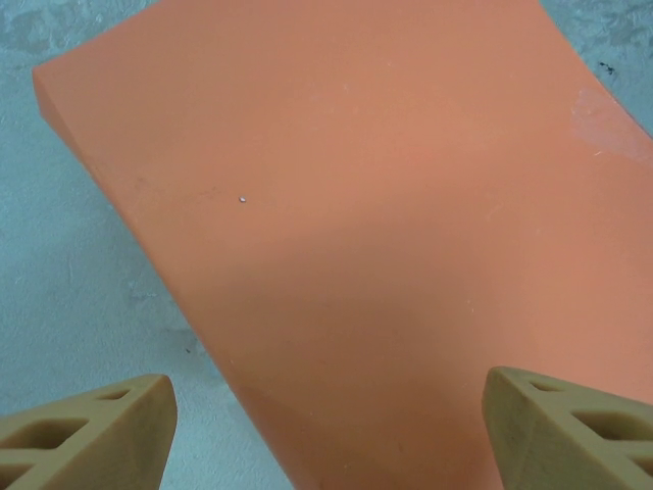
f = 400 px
- How far forward of the tool tip is the orange sheet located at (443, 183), along the tool axis?
- 44 mm
- sideways and vertical correction to aim the gripper at the orange sheet?
- 34 mm right and 36 mm up
